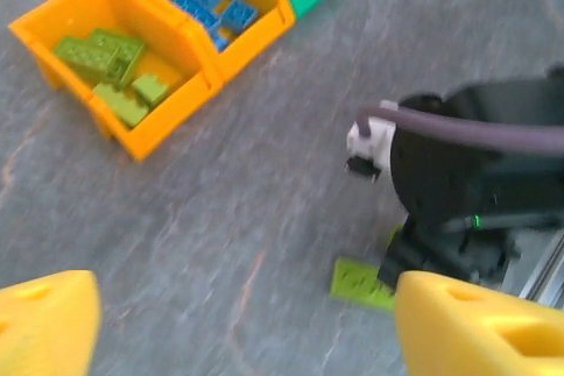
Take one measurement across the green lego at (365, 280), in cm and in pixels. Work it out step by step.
Actual span ≈ 3.7 cm
Opposite edges: (359, 304), (370, 264)
Apparent span = √((370 − 359)² + (304 − 264)²) = 41 px
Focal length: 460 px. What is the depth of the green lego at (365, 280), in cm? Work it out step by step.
Depth = focal length × actual span ÷ apparent span = 460 × 3.7 ÷ 41 = 41.5 cm
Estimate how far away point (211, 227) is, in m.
0.43
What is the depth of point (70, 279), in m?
0.08
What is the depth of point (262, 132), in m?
0.48
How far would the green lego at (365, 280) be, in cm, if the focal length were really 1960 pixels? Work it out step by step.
Depth = focal length × actual span ÷ apparent span = 1960 × 3.7 ÷ 41 = 176.9 cm
